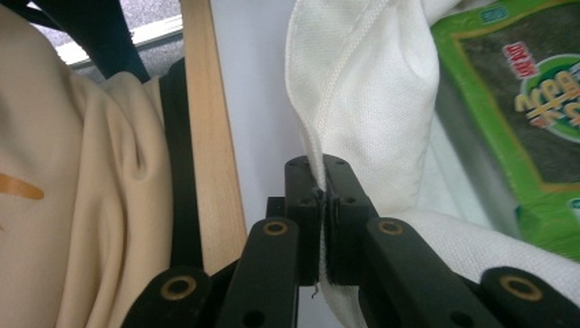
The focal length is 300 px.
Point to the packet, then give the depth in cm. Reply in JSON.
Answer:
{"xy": [520, 103], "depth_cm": 14.4}

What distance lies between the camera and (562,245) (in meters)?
0.119

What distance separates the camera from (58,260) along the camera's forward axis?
20.5 centimetres

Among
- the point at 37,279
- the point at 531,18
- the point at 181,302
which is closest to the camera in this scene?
the point at 181,302

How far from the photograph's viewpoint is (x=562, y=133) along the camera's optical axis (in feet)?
0.447

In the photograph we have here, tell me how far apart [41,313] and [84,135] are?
0.138 m

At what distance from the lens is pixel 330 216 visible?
3.20 inches

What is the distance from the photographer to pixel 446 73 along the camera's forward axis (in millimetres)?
158

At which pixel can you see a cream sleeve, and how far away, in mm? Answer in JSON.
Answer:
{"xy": [75, 178], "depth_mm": 233}

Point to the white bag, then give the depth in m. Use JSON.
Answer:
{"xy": [368, 96], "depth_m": 0.128}

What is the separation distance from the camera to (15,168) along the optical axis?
212 mm

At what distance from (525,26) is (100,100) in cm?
34.6

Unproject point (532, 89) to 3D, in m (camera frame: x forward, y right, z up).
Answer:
(0.146, 0.121, 0.037)

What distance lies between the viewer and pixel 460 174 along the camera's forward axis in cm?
15.4

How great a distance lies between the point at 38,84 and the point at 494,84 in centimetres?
33.0

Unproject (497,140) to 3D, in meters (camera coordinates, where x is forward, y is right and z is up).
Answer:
(0.138, 0.097, 0.011)

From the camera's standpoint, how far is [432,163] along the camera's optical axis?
0.159 meters

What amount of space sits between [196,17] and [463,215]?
248 millimetres

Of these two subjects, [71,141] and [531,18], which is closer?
[531,18]

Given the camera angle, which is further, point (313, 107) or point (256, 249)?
point (313, 107)
